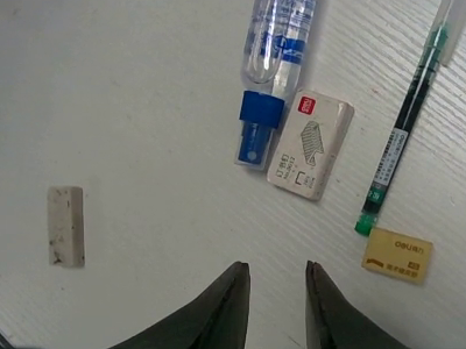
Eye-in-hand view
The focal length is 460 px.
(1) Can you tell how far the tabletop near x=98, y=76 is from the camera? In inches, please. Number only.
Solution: 11.9
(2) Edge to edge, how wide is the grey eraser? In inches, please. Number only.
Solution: 0.9
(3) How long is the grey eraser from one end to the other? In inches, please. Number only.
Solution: 2.1
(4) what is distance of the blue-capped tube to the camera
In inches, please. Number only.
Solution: 9.5
